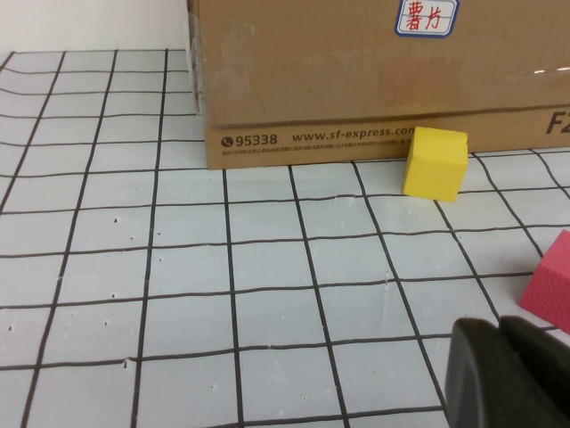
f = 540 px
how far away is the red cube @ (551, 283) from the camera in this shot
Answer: That's 11.2 inches.
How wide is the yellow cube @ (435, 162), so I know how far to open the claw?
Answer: I'd estimate 1.5 inches.
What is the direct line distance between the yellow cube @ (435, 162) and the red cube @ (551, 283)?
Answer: It's about 4.3 inches.
